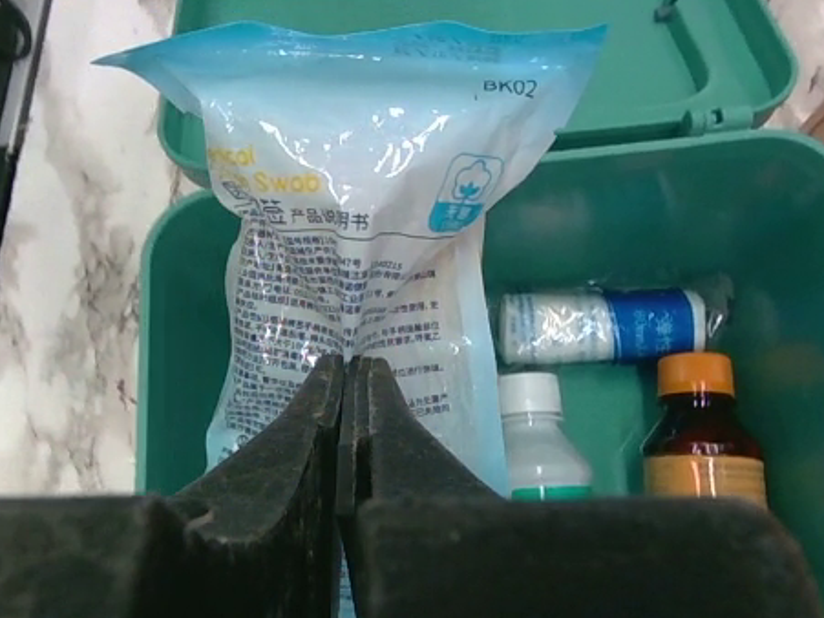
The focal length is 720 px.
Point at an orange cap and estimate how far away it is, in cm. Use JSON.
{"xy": [686, 372], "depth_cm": 28.0}
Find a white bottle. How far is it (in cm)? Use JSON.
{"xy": [549, 468], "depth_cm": 26.3}
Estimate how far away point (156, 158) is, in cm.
37.4
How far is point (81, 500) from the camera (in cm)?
3.5
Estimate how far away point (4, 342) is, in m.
0.35
